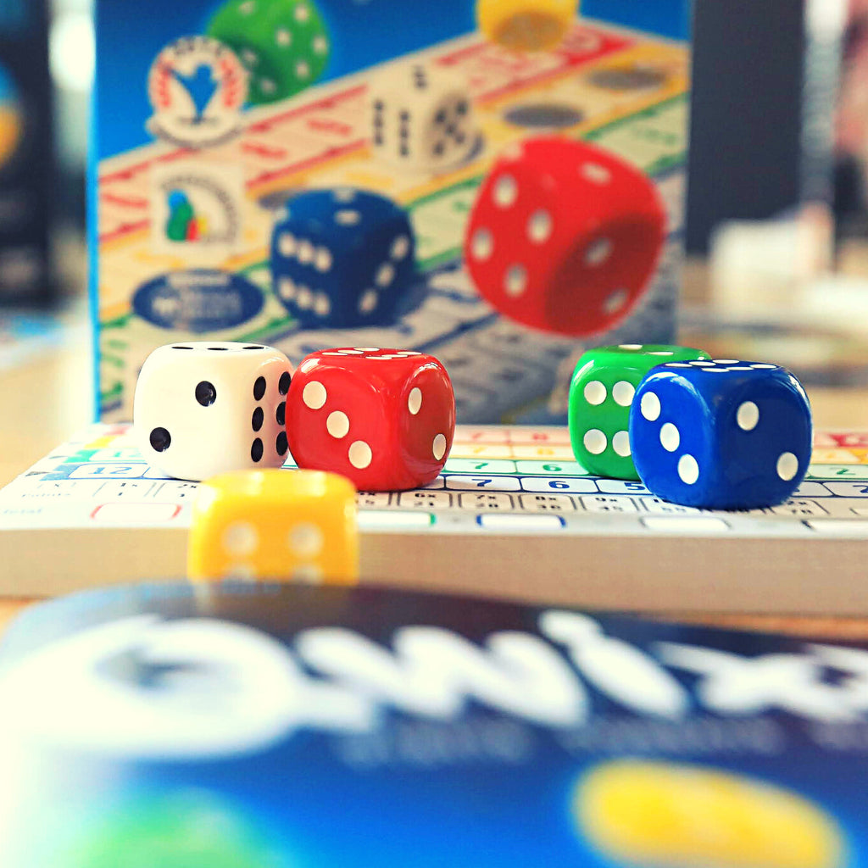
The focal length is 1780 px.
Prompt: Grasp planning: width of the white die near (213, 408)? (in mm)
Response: 15 millimeters

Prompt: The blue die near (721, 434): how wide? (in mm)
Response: 16 millimeters

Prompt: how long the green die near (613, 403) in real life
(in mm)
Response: 15 millimeters

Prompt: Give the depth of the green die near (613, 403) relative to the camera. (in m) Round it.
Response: 0.21 meters

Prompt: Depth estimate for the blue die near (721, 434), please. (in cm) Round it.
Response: 19 centimeters

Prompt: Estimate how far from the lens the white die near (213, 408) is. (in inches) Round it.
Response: 8 inches

